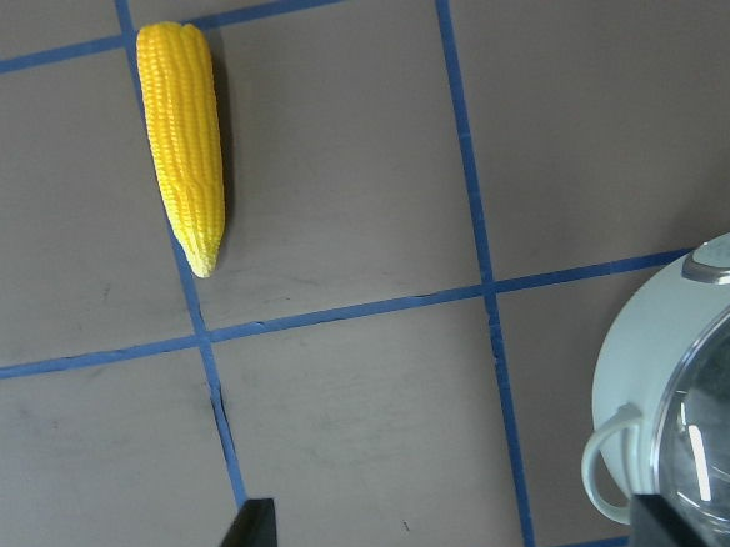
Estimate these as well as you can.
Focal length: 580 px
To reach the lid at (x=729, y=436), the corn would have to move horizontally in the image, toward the right.
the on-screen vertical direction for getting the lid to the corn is up
